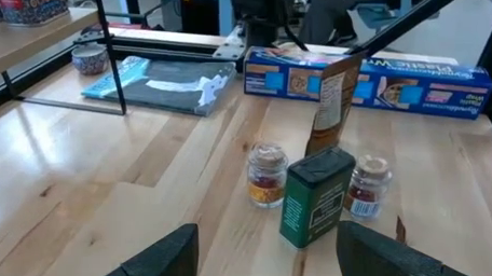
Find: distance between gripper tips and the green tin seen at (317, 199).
Distance is 0.192 m.
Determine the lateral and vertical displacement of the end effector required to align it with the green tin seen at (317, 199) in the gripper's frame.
It's 0.060 m right and 0.062 m down in the gripper's frame.
